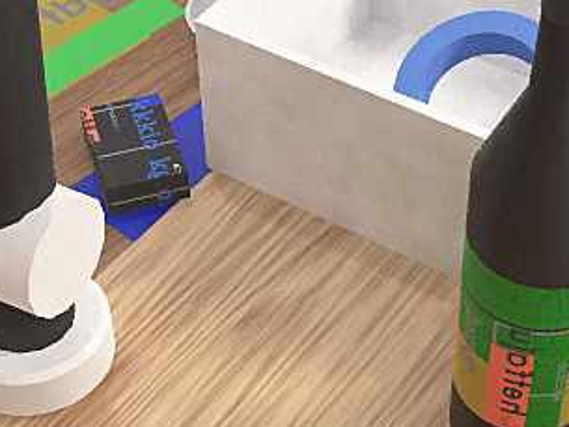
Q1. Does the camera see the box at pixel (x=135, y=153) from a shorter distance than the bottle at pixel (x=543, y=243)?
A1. nope

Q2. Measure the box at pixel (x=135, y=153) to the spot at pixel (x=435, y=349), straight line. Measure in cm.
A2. 23.4 cm

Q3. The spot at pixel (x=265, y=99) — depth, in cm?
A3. 86.2 cm

